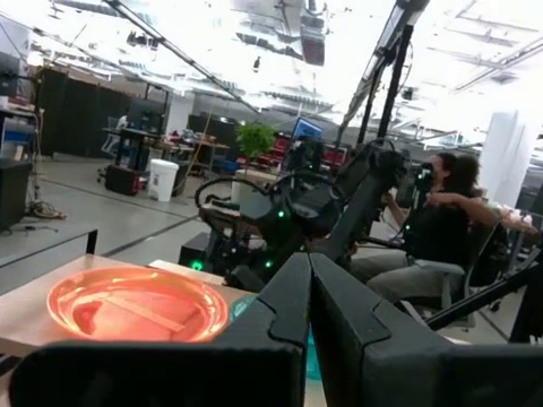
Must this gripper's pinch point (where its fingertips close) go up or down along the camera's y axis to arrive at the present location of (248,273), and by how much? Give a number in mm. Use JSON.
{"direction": "down", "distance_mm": 81}

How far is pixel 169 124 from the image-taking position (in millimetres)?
5473

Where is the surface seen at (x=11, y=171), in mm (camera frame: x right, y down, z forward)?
(-2244, -279, 3180)

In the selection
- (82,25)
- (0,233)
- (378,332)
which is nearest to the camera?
(378,332)

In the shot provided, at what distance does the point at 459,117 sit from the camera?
4.493 m

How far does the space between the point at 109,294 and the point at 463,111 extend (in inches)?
196.07

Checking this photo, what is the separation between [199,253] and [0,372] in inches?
68.18

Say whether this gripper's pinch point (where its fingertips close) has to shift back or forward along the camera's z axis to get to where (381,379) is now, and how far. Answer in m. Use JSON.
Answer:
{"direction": "back", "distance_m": 0.057}

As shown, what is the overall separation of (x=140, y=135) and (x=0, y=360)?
5.379m

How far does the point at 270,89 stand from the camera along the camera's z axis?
4942 millimetres

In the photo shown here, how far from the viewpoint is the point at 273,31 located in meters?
4.761

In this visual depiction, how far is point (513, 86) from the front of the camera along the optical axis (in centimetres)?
419.0

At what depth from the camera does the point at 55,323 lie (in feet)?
0.987

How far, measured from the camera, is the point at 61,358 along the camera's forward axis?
3.3 cm

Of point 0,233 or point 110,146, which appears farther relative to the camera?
point 110,146

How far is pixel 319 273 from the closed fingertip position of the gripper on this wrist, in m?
0.021

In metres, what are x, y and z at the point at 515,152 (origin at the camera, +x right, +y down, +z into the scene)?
(2.752, -0.581, 4.051)

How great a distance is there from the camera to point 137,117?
5379 millimetres

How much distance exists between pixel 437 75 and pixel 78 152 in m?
5.082

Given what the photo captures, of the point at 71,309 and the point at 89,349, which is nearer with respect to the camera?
the point at 89,349

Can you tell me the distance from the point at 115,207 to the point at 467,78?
15.097 ft

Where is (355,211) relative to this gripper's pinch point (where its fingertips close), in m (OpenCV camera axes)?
(0.149, -0.004, 0.589)

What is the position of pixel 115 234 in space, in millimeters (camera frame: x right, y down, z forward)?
(-1553, 311, 3675)

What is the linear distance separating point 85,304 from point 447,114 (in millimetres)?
4979

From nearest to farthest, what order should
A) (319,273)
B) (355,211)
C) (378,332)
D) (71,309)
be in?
(378,332) < (319,273) < (71,309) < (355,211)

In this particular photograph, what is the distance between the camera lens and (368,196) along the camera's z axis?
0.705 metres

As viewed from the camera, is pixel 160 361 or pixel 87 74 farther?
pixel 87 74
